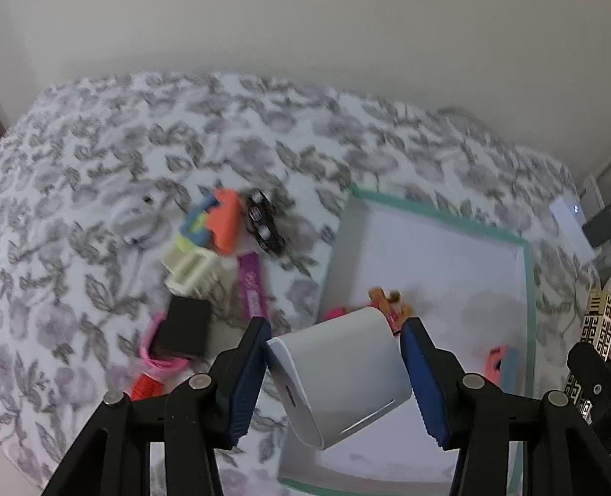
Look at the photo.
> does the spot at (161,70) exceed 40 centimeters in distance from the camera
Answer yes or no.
yes
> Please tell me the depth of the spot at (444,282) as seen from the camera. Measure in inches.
around 11.7 inches
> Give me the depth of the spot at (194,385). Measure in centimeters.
around 7.2 centimeters
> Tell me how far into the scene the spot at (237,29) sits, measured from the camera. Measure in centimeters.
around 41.7 centimeters
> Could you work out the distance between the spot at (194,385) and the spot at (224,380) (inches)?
around 0.3 inches
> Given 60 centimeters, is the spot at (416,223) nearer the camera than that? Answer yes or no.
yes
